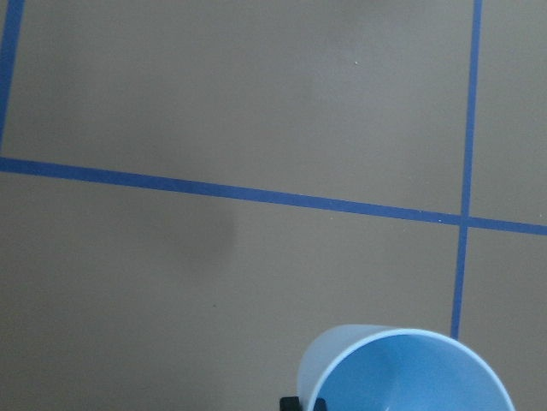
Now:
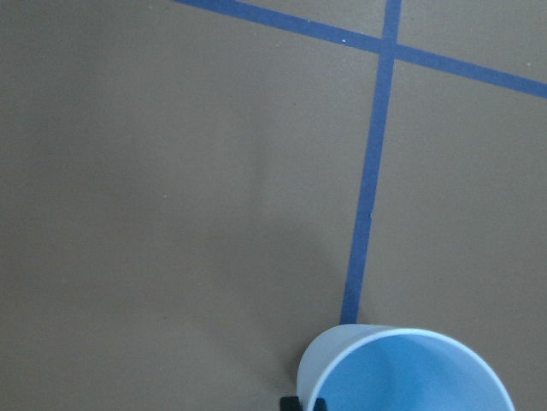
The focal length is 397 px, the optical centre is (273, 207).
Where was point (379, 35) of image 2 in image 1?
[459, 213]
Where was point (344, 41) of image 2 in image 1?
[439, 220]
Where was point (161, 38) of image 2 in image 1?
[340, 238]
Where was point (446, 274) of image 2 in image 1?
[497, 353]
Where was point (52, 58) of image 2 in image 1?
[280, 262]
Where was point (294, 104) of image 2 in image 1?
[415, 266]
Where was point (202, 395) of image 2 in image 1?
out of view
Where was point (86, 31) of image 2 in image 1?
[298, 241]
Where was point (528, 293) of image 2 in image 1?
[539, 355]
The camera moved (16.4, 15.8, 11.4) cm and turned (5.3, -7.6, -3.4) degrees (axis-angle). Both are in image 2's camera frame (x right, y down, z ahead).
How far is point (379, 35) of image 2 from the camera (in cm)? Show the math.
Match in image 1: (459, 213)
Lens distortion: small
Corrected for the turn = (459, 213) rotated by (-5.3, 7.6, 3.4) degrees = (528, 265)
Shift in y = 265 - 35 = 230 px
Pixels from centre = 265 - 207 = 58 px
Depth = (focal length * move down - pixels from centre * move ahead) / shift = (397 * 15.8 - 58 * 11.4) / 230 = (6272.6 - 661.2) / 230 = 5611.4 / 230 = 24.4 cm
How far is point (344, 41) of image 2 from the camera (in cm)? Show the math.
Match in image 1: (439, 220)
Lens distortion: small
Corrected for the turn = (439, 220) rotated by (-5.3, 7.6, 3.4) degrees = (504, 271)
Shift in y = 271 - 41 = 230 px
Pixels from centre = 271 - 207 = 64 px
Depth = (focal length * move down - pixels from centre * move ahead) / shift = (397 * 15.8 - 64 * 11.4) / 230 = (6272.6 - 729.6) / 230 = 5543 / 230 = 24.1 cm
